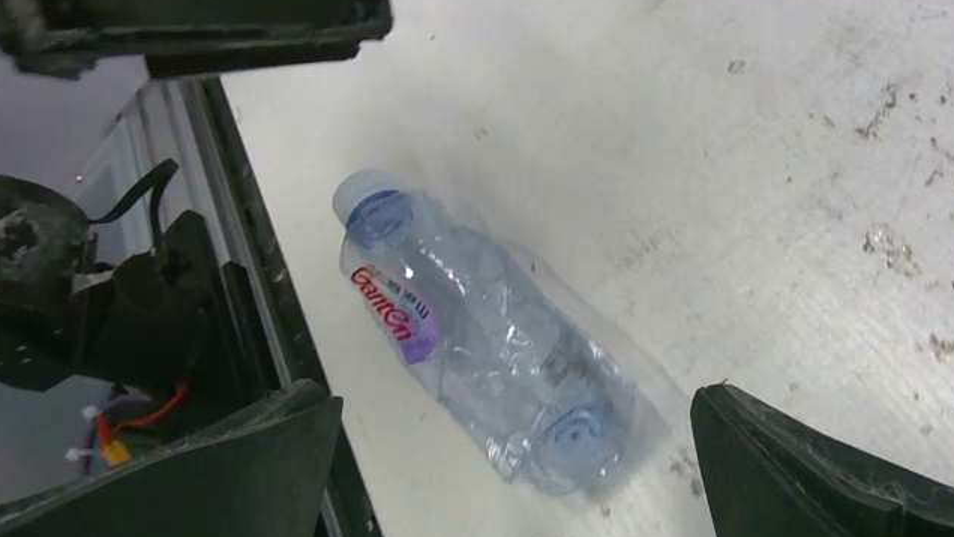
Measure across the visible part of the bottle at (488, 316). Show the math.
Actual size ≈ 6.4 cm
Opposite edges: (417, 381), (531, 279)
Size in pixels = √((531 − 417)² + (381 − 279)²) = 153 px
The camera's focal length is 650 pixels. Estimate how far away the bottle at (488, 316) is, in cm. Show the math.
Depth = focal length × actual size / size in pixels = 650 × 6.4 / 153 = 27.2 cm
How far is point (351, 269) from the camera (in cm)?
30.6
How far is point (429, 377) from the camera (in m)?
0.273
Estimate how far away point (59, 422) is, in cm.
45.5
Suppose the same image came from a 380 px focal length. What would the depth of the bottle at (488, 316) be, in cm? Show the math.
Depth = focal length × actual size / size in pixels = 380 × 6.4 / 153 = 15.9 cm
